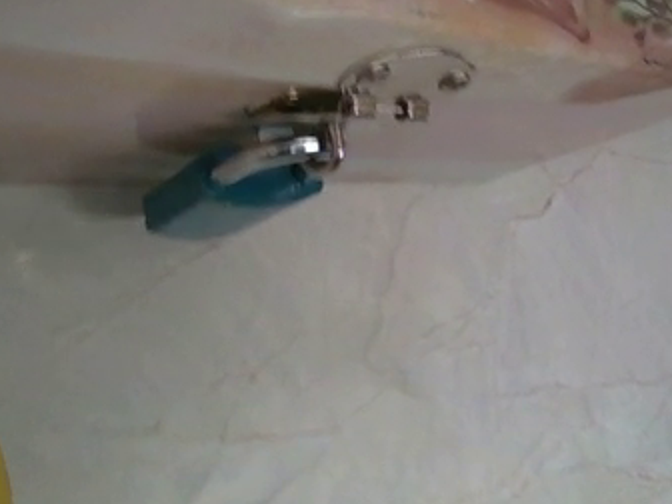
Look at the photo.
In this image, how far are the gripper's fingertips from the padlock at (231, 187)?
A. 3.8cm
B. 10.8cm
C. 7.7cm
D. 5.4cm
D
